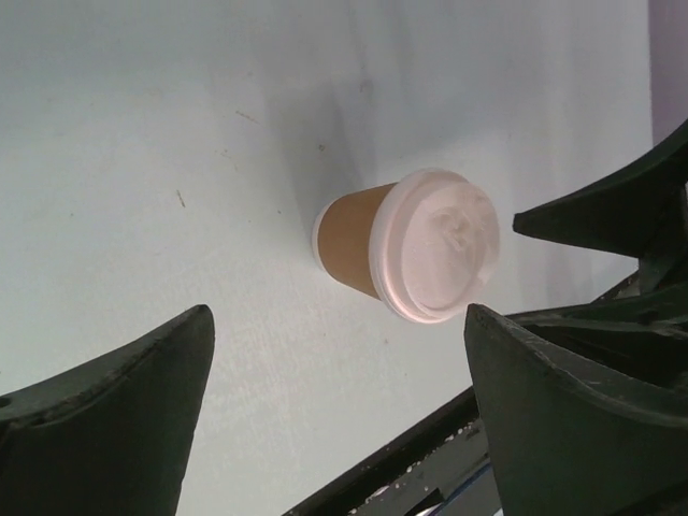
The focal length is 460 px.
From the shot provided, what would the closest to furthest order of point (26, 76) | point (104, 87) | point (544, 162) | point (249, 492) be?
point (26, 76)
point (104, 87)
point (249, 492)
point (544, 162)

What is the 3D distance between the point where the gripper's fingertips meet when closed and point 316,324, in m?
0.191

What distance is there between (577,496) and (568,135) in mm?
500

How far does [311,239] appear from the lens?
32.7 cm

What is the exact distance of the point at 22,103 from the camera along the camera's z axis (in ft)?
0.740

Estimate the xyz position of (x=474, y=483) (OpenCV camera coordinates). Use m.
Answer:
(0.130, 0.225, 0.458)

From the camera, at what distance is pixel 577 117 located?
0.509m

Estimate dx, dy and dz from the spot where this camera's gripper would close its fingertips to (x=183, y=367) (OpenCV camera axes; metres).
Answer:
(-0.040, 0.010, -0.030)

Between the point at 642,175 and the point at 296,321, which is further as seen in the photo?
the point at 296,321

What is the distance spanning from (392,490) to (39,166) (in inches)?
14.06

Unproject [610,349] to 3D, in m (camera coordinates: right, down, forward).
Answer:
(0.126, 0.044, 0.218)

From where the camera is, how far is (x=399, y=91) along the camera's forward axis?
1.184 ft

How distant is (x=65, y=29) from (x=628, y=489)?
0.289m

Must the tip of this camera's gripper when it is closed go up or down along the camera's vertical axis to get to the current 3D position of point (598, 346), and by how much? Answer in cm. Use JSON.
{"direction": "down", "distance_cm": 2.4}

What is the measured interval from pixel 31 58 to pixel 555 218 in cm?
30.6

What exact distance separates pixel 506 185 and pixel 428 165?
108 mm

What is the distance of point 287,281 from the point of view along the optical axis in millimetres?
320

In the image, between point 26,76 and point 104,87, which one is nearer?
point 26,76

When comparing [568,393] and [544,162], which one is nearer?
[568,393]

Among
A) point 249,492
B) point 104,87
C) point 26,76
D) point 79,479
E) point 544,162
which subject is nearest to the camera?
point 79,479

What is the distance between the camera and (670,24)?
2.058 ft

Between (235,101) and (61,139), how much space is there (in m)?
0.100

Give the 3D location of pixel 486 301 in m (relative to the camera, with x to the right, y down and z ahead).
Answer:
(0.138, 0.042, 0.448)

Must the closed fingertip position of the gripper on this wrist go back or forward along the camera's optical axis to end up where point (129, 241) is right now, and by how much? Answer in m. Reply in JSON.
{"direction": "forward", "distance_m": 0.110}

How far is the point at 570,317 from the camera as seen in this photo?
8.74 inches

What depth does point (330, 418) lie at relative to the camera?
353 mm

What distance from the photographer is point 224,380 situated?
0.300 metres
